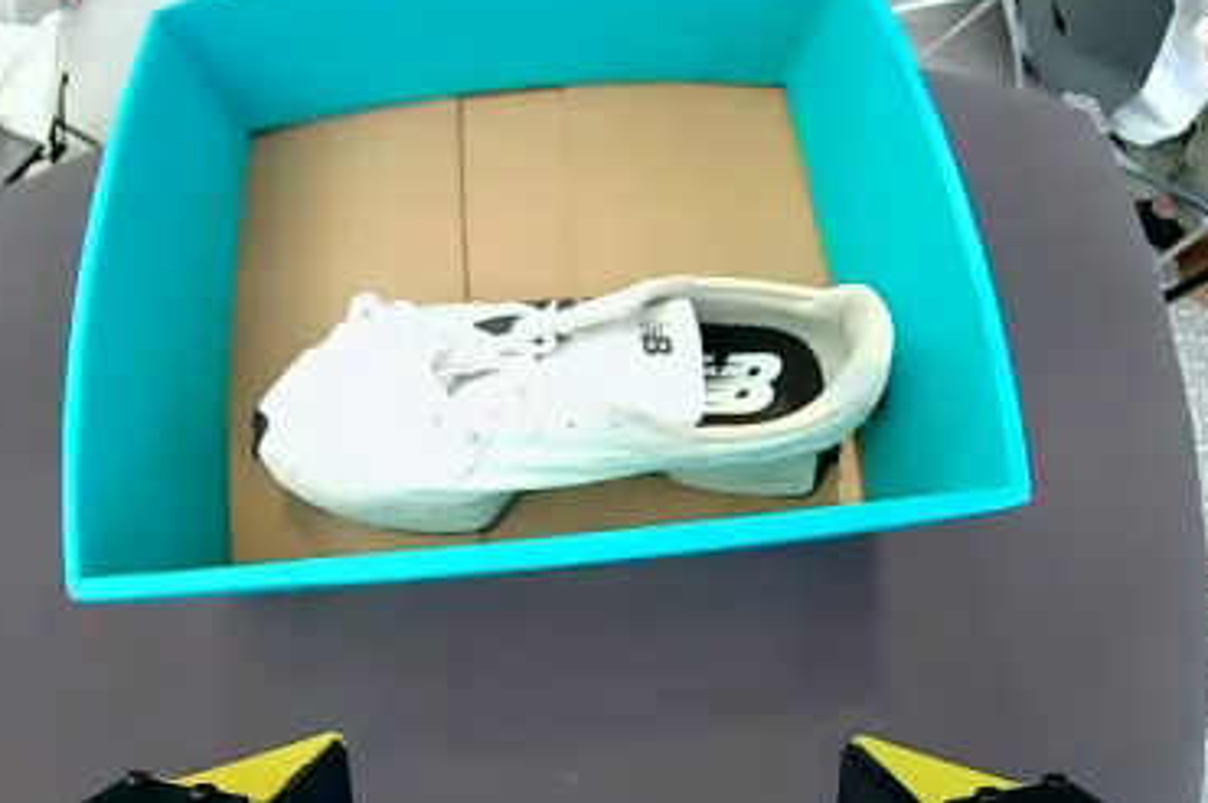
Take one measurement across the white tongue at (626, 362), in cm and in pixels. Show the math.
True span ≈ 6.1 cm
Opposite edges: (543, 362), (700, 362)
Span in pixels = 700 - 543 = 157 px
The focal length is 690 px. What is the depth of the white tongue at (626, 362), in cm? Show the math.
Depth = focal length * true span / span in pixels = 690 * 6.1 / 157 = 26.8 cm
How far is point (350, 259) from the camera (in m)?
0.360
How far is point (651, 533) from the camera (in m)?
0.217
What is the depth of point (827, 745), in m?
0.350
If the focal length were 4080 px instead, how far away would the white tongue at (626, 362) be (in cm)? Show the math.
Depth = focal length * true span / span in pixels = 4080 * 6.1 / 157 = 158.5 cm
